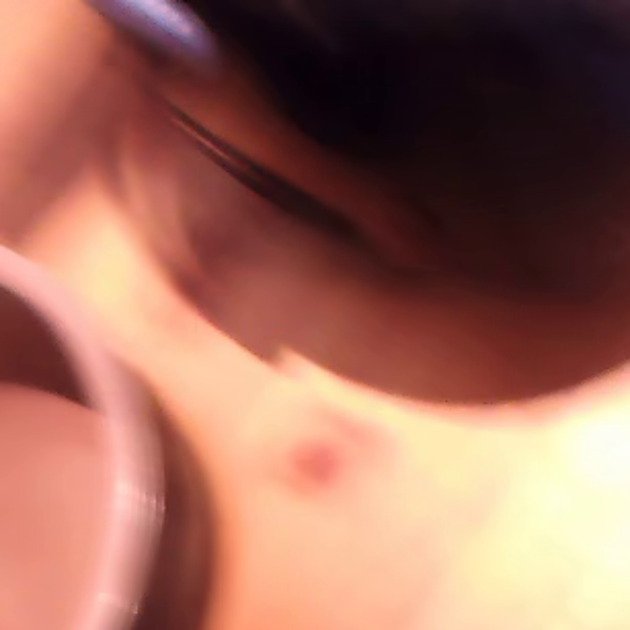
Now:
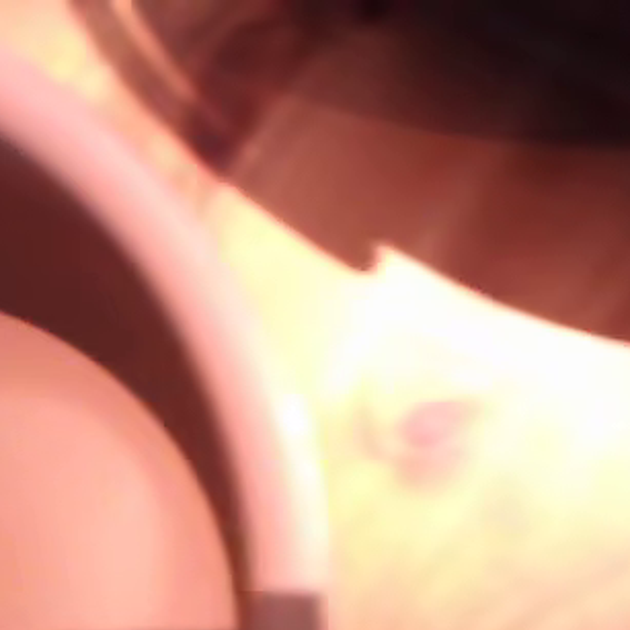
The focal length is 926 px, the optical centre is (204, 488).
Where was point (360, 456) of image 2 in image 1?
[270, 477]
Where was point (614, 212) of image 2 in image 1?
[421, 321]
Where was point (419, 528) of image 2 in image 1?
[304, 521]
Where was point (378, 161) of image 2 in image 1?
[283, 298]
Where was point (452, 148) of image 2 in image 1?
[326, 288]
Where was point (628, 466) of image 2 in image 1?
[431, 478]
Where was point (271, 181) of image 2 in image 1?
[222, 313]
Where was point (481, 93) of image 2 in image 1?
[342, 255]
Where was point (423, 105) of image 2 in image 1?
[309, 264]
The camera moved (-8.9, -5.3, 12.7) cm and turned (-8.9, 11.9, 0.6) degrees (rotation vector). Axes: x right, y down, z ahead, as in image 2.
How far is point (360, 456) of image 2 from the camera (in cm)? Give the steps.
Match in image 1: (270, 477)
Lens distortion: small
With the camera's turn undone = (270, 477) rotated by (8.9, -11.9, -0.6) degrees = (75, 331)
Shift in x = 75 - 360 = -285 px
Pixels from centre = 75 - 204 = -129 px
Depth = (focal length * move right - pixels from centre * move ahead) / shift = (926 * (-8.9) - (-129) * 12.7) / (-285) = (-8241.4 - (-1638.3)) / (-285) = -6603.1 / (-285) = 23.2 cm
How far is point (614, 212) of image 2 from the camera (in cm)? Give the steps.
Match in image 1: (421, 321)
Lens distortion: small
With the camera's turn undone = (421, 321) rotated by (8.9, -11.9, -0.6) degrees = (227, 172)
Shift in x = 227 - 614 = -387 px
Pixels from centre = 227 - 204 = 23 px
Depth = (focal length * move right - pixels from centre * move ahead) / shift = (926 * (-8.9) - 23 * 12.7) / (-387) = (-8241.4 - 292.1) / (-387) = -8533.5 / (-387) = 22.1 cm
